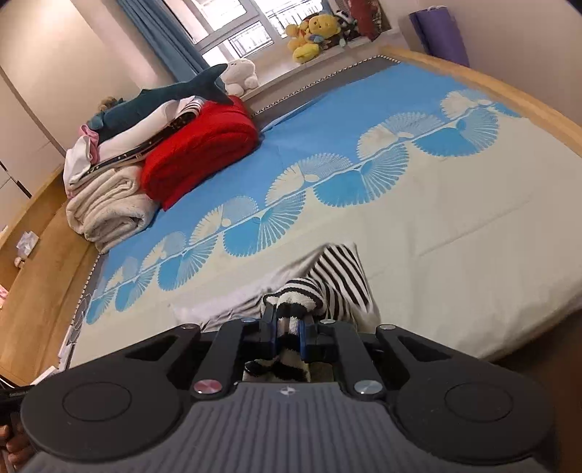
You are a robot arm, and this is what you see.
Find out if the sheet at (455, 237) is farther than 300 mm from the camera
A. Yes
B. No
A.
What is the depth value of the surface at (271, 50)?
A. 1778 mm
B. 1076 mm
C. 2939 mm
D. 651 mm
A.
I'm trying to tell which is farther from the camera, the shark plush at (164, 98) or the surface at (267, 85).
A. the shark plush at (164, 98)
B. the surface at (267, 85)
B.
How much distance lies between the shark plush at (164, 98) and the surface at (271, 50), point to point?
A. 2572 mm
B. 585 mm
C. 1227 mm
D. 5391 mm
C.
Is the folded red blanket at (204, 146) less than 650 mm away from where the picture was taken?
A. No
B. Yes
A.
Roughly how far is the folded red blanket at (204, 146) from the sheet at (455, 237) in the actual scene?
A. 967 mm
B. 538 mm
A.
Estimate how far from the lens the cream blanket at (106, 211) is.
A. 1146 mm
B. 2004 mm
A.
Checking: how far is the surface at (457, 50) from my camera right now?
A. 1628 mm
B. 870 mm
B.
